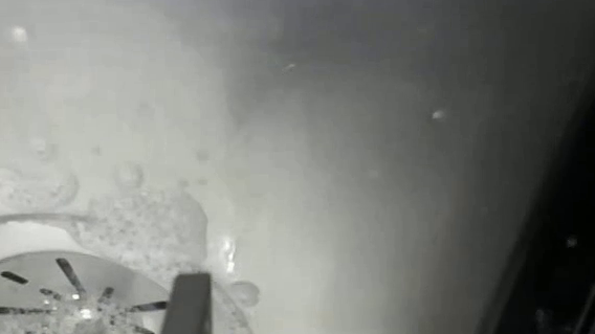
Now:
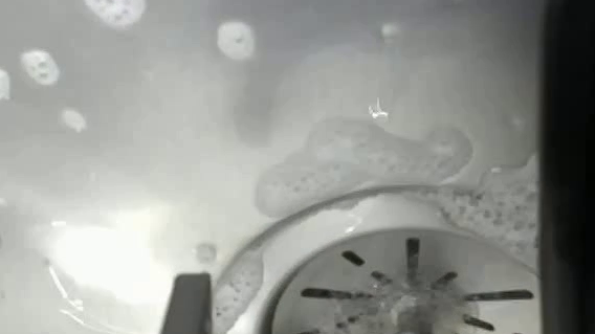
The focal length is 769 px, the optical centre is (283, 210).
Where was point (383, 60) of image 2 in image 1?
out of view
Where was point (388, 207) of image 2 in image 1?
[23, 232]
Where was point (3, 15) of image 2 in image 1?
out of view
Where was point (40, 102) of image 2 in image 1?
out of view
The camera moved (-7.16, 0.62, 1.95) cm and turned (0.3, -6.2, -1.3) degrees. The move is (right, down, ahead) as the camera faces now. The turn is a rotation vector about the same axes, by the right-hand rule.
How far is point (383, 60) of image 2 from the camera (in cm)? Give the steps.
Match in image 1: out of view, so can't triangulate
Depth: about 16.5 cm
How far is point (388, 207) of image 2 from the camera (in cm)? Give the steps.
Match in image 1: (23, 232)
Lens distortion: small
Without the rotation = (23, 232) rotated by (-0.3, 6.2, 1.3) degrees = (112, 231)
Shift in x = 112 - 388 = -276 px
Pixels from centre = 112 - 283 = -171 px
Depth = (focal length * move right - pixels from centre * move ahead) / shift = (769 * (-7.16) - (-171) * 1.95) / (-276) = (-5506.04 - (-333.45)) / (-276) = -5172.59 / (-276) = 18.7 cm
